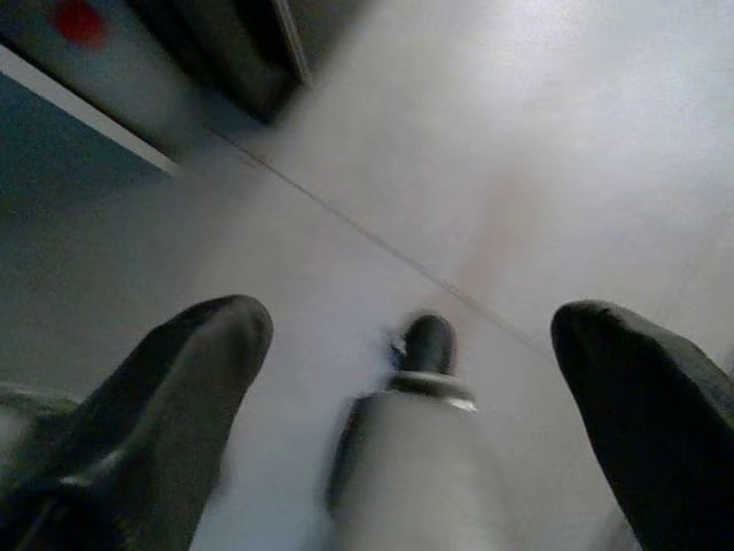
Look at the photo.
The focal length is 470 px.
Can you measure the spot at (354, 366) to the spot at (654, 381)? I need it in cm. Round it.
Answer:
About 58 centimeters.
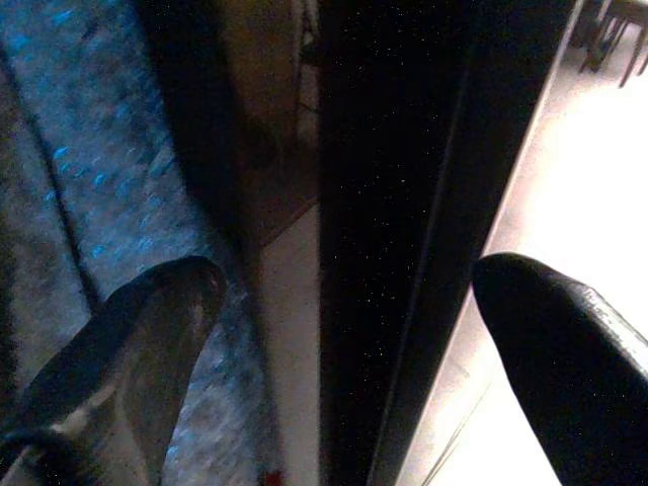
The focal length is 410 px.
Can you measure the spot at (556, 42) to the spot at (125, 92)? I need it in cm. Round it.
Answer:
About 9 centimeters.
